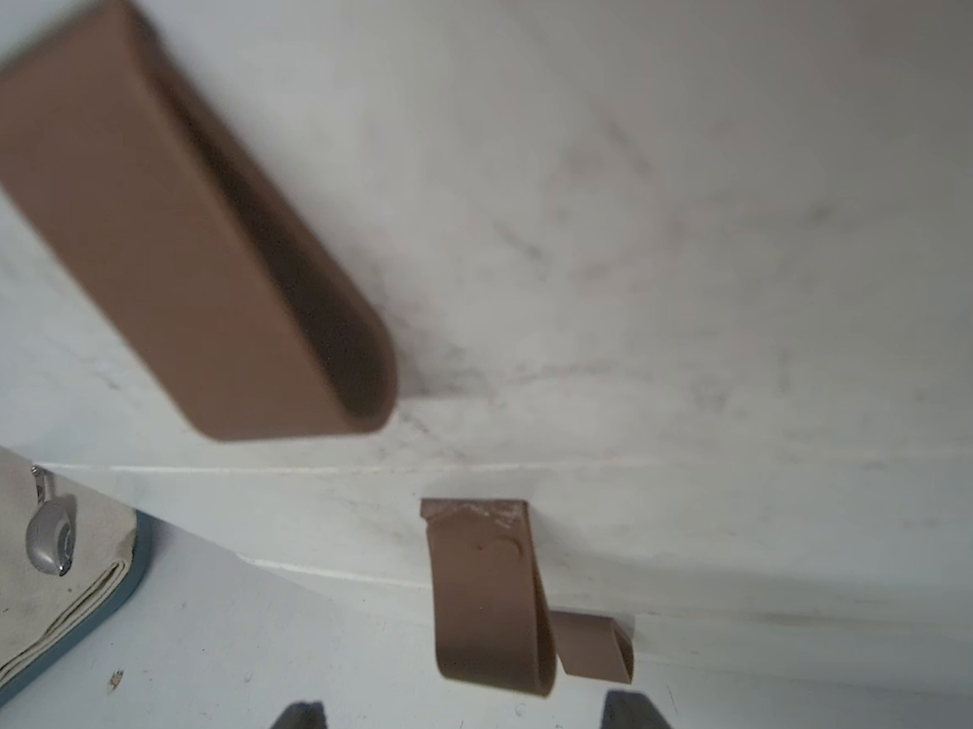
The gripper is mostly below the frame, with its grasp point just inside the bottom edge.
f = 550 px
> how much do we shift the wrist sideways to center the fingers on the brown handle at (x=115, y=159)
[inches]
Left: 1.0 inches
